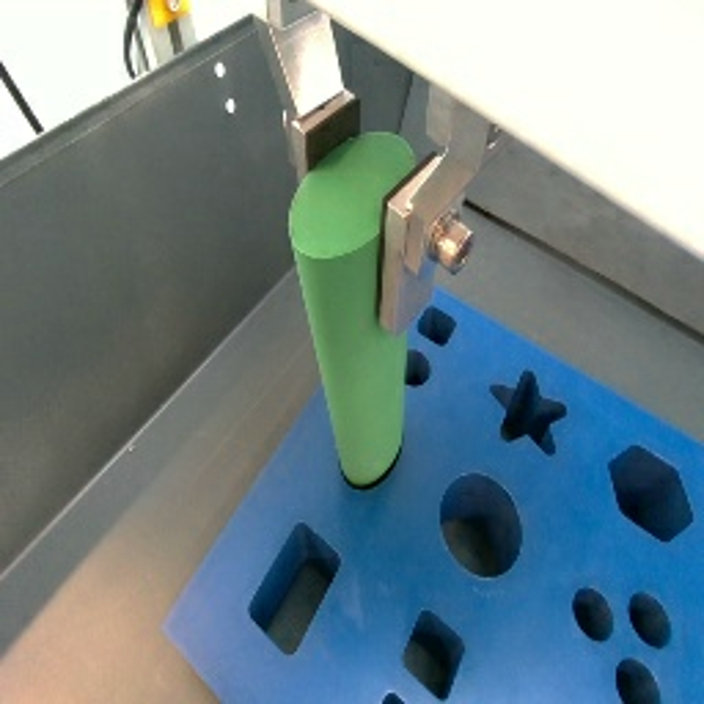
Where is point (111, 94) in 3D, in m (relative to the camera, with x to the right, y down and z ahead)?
(-0.139, -0.115, 0.254)

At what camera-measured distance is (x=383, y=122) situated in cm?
44.1

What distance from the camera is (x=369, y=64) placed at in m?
0.40

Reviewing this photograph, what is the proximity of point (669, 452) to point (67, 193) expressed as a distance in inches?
14.35

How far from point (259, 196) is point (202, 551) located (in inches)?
8.11

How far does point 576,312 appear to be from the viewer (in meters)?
0.37

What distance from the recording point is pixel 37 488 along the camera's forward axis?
0.873ft

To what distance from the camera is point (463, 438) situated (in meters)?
0.25

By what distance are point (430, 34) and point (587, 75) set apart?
2.8 cm

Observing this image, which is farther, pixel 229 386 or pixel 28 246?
pixel 229 386

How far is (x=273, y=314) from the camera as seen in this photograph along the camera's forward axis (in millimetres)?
366

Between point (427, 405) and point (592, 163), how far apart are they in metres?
0.20

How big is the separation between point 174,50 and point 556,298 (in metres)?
0.35

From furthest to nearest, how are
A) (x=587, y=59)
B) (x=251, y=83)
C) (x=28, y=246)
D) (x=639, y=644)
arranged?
(x=251, y=83)
(x=28, y=246)
(x=639, y=644)
(x=587, y=59)

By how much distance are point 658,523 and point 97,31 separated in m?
0.50

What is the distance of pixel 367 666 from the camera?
0.637 ft

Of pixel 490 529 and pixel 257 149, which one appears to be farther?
pixel 257 149

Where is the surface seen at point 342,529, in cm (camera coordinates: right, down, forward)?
(-0.1, 7.0, 22.5)

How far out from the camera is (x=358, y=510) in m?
0.23

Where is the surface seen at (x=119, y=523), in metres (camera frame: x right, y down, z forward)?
(-0.146, 0.084, 0.277)

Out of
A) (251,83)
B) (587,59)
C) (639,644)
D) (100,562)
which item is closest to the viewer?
(587,59)

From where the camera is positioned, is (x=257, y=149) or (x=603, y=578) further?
(x=257, y=149)

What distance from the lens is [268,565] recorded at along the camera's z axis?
0.710 feet
